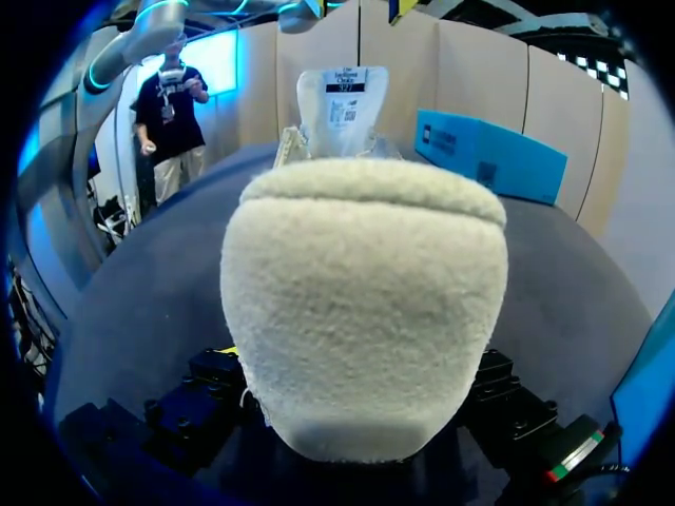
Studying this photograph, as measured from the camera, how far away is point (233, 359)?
0.215ft

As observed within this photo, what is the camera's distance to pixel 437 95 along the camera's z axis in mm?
1346

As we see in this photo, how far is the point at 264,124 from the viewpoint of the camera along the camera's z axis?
1.601 m

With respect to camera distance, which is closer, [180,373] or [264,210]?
[264,210]

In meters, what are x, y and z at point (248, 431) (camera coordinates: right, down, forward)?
(-0.057, 0.095, 0.085)

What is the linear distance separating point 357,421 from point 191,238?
28.8 centimetres

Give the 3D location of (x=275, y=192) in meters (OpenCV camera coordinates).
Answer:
(-0.016, -0.014, 0.044)

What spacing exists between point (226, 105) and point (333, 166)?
2.230 metres

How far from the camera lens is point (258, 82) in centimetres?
133.5

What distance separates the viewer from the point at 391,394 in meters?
0.048

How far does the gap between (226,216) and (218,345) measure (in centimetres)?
20.8

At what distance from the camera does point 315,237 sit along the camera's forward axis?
1.64 inches

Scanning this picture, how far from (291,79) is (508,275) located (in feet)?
6.424

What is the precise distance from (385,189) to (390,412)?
0.056m

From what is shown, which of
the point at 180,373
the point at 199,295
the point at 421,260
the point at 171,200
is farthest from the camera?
the point at 171,200

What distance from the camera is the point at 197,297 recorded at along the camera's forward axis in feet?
0.523

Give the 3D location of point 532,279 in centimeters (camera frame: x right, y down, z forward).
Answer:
(19.4, 2.2, 18.1)

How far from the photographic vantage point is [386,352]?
0.045 m

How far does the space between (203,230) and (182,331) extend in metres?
0.165

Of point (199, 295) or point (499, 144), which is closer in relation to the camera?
point (199, 295)

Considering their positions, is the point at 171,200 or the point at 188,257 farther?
the point at 171,200

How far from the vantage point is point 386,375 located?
4.7 centimetres

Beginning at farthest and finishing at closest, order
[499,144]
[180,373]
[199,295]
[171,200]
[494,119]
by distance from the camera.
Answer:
1. [494,119]
2. [171,200]
3. [499,144]
4. [199,295]
5. [180,373]
